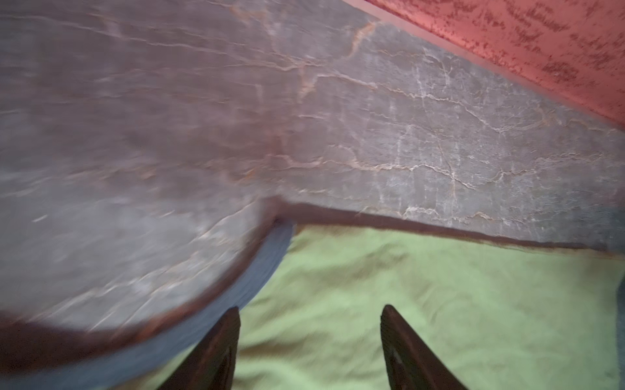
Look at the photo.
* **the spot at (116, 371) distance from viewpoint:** 5.4 inches.
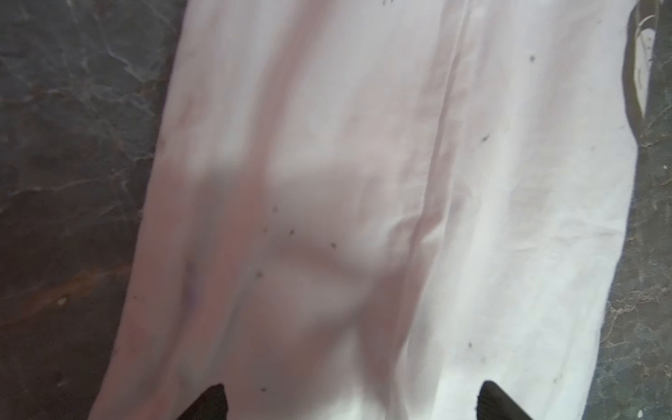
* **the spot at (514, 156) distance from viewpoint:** 5.4 inches.
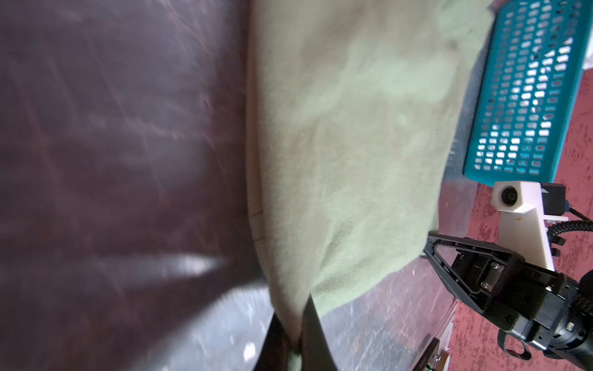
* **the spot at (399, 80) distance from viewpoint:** 4.2 inches.
